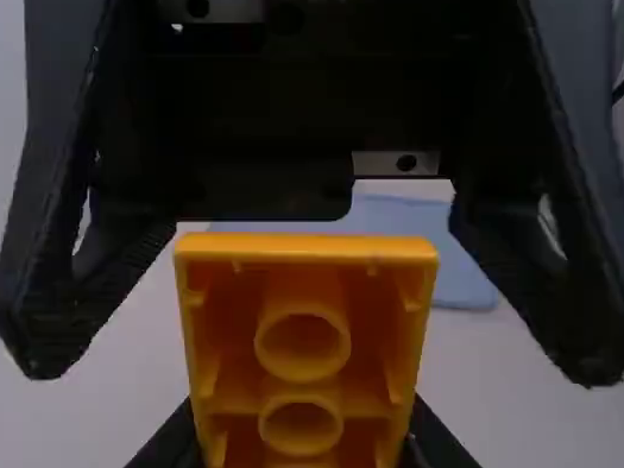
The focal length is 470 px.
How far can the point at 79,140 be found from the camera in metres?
0.07

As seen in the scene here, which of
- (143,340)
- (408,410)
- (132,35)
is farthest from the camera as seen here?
(143,340)

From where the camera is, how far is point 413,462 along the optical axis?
0.216ft

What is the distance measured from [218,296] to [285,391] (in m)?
0.02

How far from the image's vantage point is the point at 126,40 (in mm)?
95

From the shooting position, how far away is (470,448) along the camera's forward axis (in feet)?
1.28

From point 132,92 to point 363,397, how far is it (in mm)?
79

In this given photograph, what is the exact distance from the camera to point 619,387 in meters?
0.46

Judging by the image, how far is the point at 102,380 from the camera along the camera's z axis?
427 mm

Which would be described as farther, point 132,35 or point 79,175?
point 132,35

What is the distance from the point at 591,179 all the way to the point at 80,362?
0.48 meters

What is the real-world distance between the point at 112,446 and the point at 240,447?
35.6cm

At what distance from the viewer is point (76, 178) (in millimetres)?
70

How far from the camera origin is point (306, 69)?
117 millimetres

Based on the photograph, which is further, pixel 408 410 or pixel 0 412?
pixel 0 412

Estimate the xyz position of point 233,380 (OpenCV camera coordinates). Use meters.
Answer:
(-0.012, 0.023, 0.072)

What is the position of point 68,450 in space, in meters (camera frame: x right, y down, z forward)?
(-0.196, 0.174, 0.363)

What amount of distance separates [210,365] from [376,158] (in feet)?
0.28

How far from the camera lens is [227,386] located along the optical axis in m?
0.07

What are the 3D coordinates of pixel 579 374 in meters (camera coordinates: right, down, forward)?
(0.037, 0.020, 0.065)

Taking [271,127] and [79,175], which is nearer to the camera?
[79,175]

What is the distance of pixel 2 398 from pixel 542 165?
480mm

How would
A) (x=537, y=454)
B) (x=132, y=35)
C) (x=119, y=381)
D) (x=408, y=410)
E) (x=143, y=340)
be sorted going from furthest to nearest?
(x=143, y=340), (x=119, y=381), (x=537, y=454), (x=132, y=35), (x=408, y=410)
